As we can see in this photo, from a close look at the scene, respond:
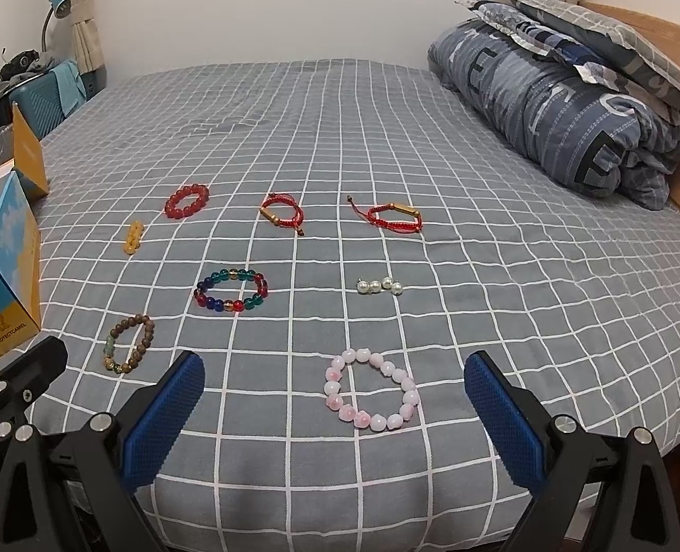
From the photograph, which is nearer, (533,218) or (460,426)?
(460,426)

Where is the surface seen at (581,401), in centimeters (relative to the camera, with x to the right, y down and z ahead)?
(21.8, 11.6, 21.4)

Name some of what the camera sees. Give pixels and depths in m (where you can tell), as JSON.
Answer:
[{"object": "pink round-bead bracelet", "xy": [371, 396]}, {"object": "grey checked bedsheet", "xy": [486, 261], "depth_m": 0.350}]

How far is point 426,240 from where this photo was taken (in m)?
0.371

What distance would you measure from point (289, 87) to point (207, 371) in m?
0.939

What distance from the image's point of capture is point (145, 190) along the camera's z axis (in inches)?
17.22

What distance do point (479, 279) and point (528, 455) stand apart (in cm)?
29.0

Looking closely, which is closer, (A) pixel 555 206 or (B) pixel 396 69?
(A) pixel 555 206

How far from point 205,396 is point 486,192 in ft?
1.568

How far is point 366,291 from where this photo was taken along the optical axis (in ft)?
1.014

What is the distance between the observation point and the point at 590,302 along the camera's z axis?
30.2 cm

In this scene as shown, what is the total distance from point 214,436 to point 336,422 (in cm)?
8.9

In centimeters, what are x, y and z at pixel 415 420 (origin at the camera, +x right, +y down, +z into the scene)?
(5.6, 10.7, 21.7)

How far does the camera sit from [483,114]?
2.578ft

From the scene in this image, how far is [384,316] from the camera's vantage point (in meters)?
0.291

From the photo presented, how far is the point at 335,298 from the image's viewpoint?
30.1cm

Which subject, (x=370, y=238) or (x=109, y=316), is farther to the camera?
(x=370, y=238)

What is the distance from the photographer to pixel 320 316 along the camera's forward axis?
28.6cm
